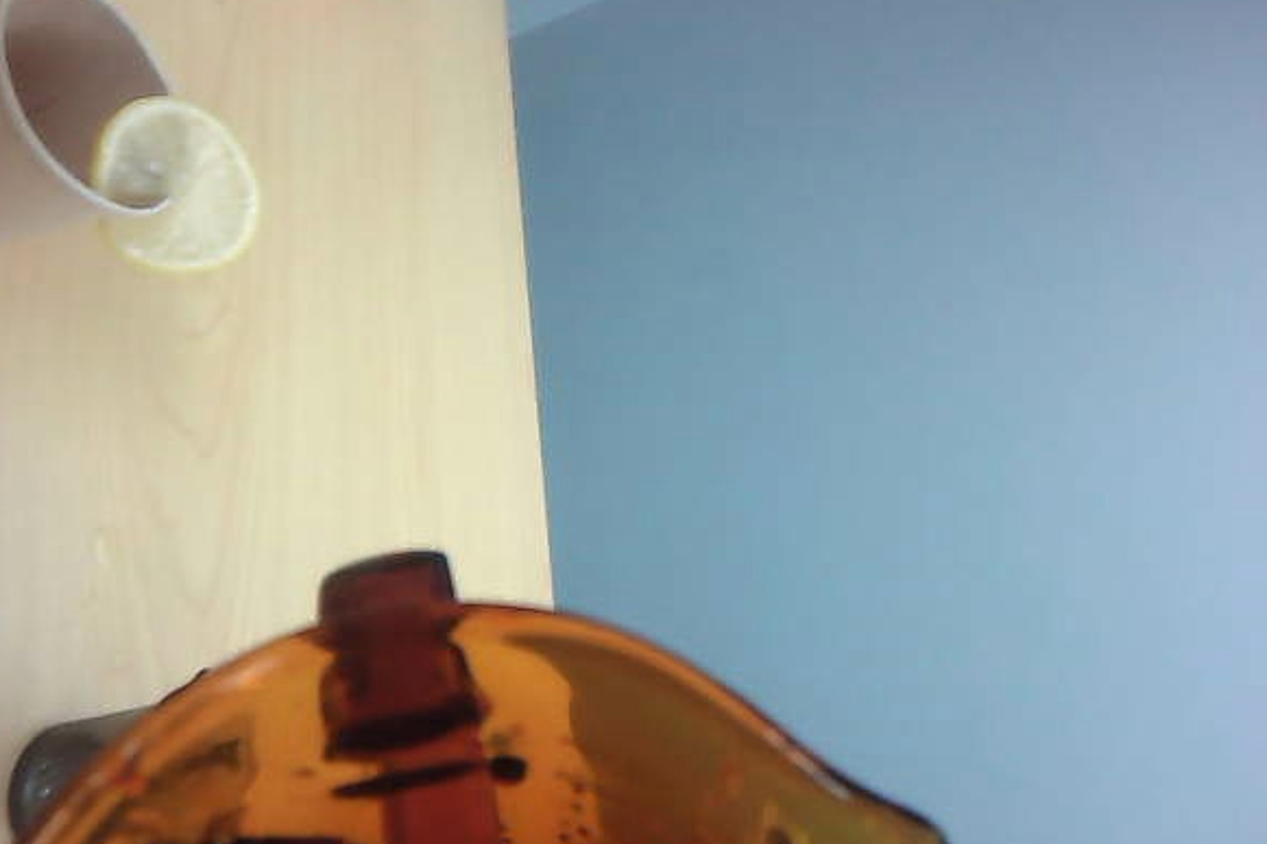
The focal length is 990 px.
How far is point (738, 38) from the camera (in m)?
2.17
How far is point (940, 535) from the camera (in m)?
1.57
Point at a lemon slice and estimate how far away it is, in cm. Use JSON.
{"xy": [164, 151], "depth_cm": 32.6}
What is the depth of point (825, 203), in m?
1.90
